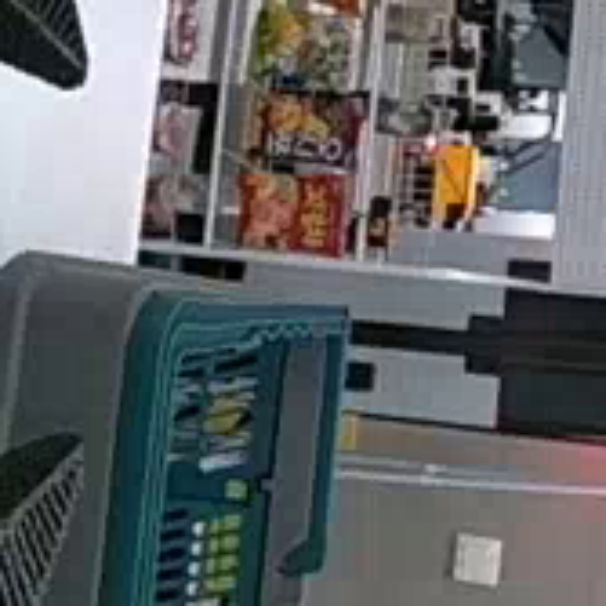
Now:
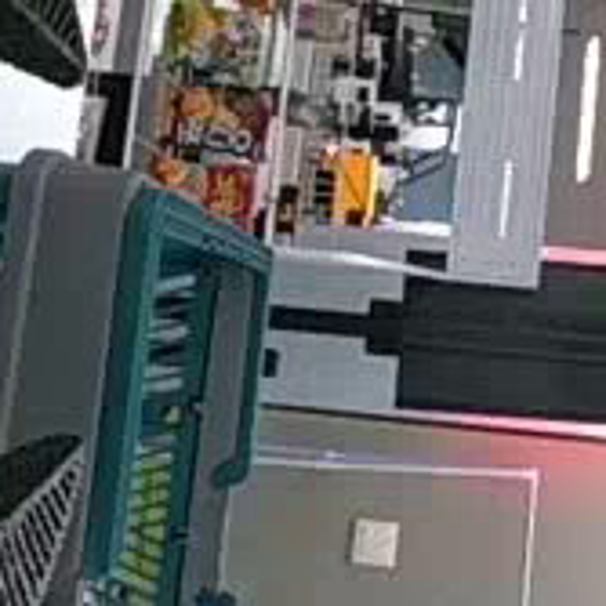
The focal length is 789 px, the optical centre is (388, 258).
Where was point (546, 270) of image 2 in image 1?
out of view
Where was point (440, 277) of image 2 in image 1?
[544, 289]
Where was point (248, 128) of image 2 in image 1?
[338, 136]
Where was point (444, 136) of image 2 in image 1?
[546, 124]
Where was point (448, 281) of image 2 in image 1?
[552, 293]
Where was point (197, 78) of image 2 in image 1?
[286, 86]
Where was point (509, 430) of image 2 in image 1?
out of view
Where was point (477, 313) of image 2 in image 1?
[584, 329]
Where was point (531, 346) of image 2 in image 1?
out of view
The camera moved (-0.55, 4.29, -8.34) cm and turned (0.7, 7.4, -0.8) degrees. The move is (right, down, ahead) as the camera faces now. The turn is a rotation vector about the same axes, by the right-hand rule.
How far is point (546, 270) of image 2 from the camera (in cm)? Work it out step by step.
Same point in image 1: out of view, so can't triangulate
Depth ≈ 171.4 cm
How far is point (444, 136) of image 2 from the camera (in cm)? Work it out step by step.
Same point in image 1: (546, 124)
Lens distortion: small
Without the rotation = (546, 124) rotated by (-0.7, -7.4, 0.8) degrees = (444, 138)
Shift in y = 138 − 136 = 2 px, too small to triangulate
Depth ≈ 571.8 cm
